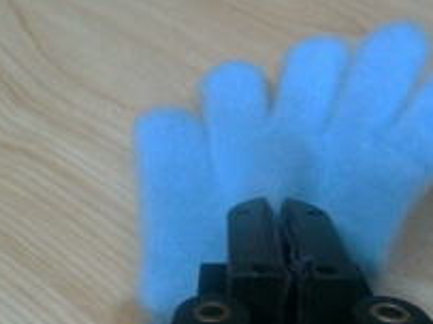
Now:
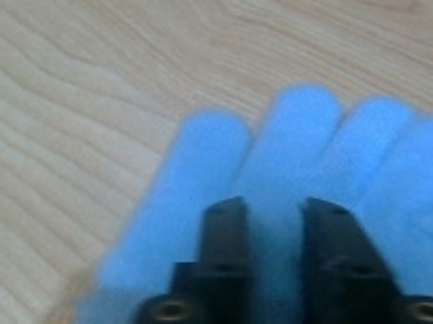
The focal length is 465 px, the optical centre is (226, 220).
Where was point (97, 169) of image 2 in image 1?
out of view
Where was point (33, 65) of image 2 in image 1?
out of view
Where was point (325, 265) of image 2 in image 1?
on the gripper
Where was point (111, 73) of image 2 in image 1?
out of view
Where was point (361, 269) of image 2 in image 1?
on the gripper
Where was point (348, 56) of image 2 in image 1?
[107, 188]
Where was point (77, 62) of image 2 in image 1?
out of view
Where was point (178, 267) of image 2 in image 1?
on the gripper
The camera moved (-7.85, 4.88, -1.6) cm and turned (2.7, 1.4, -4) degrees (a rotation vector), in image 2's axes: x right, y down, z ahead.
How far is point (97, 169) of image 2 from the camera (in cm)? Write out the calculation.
In image 1: out of view, so can't triangulate
Depth ≈ 13.0 cm
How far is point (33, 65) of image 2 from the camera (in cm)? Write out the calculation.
In image 1: out of view, so can't triangulate
Depth ≈ 15.1 cm
